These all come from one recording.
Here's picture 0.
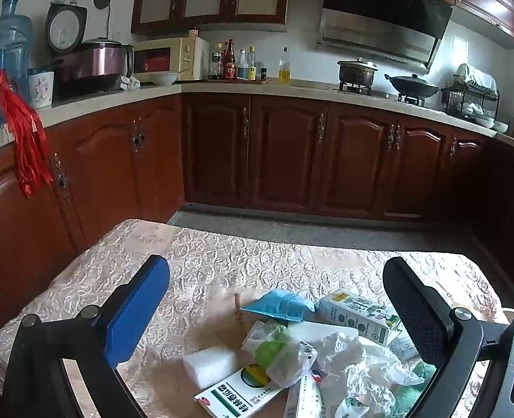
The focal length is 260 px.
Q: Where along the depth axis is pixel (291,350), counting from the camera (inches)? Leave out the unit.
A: 9.3
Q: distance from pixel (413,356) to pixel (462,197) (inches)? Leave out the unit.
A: 60.2
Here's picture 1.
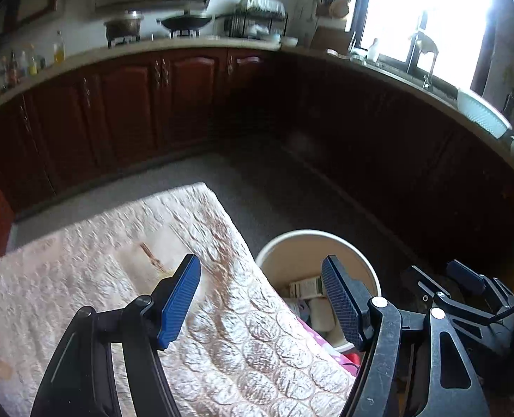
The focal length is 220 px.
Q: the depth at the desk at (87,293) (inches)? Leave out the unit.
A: 8.1
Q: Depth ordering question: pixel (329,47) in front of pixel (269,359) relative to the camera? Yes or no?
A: No
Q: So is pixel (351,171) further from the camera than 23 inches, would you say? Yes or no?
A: Yes
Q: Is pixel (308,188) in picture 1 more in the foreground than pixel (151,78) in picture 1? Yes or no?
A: No
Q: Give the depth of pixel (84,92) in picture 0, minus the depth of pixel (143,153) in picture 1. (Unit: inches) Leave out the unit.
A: -16.2
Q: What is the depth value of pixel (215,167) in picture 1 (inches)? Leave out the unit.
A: 52.0
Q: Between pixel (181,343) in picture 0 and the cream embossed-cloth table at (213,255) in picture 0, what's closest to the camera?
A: pixel (181,343) in picture 0
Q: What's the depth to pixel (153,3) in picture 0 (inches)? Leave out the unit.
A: 46.8
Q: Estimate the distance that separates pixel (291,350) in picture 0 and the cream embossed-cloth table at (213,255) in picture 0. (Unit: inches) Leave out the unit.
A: 10.4
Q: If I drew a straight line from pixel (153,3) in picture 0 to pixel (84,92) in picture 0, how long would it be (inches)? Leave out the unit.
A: 41.7
